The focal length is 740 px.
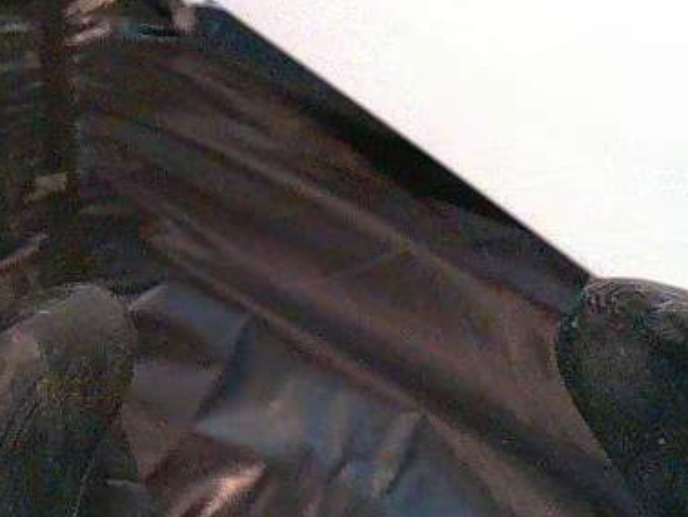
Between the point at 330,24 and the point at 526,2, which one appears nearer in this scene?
the point at 526,2

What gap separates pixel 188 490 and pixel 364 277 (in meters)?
0.107

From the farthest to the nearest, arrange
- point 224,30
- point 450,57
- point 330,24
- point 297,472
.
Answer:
1. point 224,30
2. point 330,24
3. point 450,57
4. point 297,472

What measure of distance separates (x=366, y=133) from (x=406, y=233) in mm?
74

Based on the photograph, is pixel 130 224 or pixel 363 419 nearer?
pixel 363 419

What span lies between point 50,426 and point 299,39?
306 mm

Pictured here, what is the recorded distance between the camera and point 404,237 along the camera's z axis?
0.299 meters

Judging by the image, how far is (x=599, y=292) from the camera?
9.8cm

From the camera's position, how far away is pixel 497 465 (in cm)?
21.9

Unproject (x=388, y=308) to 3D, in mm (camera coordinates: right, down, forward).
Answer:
(16, 19, 270)

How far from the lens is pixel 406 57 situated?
288 mm

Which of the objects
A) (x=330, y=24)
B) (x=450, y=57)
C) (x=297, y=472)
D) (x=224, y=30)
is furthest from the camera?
(x=224, y=30)

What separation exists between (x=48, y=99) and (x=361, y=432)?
0.286 meters

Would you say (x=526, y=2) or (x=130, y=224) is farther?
(x=130, y=224)

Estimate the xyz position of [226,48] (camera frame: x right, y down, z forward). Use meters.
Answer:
(-0.068, -0.122, 0.421)

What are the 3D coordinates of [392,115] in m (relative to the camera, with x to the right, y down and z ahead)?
(0.020, -0.060, 0.313)

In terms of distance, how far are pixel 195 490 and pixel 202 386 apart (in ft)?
0.130

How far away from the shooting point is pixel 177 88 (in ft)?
1.306

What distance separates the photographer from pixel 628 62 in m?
0.204

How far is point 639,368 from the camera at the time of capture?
8.6 cm

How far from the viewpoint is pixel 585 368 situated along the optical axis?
3.88 inches

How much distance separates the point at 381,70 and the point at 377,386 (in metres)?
0.137

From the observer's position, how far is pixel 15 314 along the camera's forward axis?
8.0 centimetres
